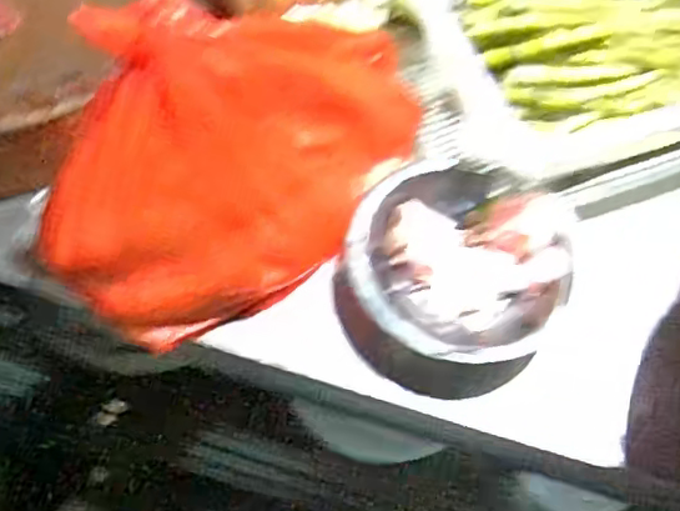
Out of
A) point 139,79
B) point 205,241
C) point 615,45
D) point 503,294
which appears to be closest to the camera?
point 139,79

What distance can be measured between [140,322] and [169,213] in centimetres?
8.5

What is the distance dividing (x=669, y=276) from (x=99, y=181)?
43.8cm

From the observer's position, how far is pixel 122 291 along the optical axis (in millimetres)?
503

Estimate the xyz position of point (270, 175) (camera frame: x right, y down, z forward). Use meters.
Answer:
(-0.047, -0.055, 0.510)

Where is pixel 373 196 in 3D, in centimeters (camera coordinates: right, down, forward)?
(2.7, -4.5, 55.7)

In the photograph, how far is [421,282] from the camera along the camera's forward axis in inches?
21.97

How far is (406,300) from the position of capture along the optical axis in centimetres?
55.7

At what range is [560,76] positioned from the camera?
0.654m

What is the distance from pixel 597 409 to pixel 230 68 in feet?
1.188

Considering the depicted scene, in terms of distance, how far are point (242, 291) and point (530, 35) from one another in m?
0.339

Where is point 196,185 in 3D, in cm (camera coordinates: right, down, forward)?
(-9.2, -4.5, 48.2)

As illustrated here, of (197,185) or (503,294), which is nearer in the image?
(197,185)

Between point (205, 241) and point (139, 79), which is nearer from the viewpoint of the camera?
point (139, 79)

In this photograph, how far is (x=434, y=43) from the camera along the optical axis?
630 millimetres

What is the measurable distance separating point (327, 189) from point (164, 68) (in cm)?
15.2

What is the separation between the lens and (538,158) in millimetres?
570

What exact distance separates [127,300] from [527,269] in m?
0.292

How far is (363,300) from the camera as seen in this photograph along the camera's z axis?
1.721 ft

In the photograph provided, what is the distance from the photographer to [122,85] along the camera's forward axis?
458mm

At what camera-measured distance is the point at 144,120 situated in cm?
45.9

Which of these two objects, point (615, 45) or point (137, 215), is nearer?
point (137, 215)

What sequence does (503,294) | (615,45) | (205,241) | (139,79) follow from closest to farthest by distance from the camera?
(139,79)
(205,241)
(503,294)
(615,45)
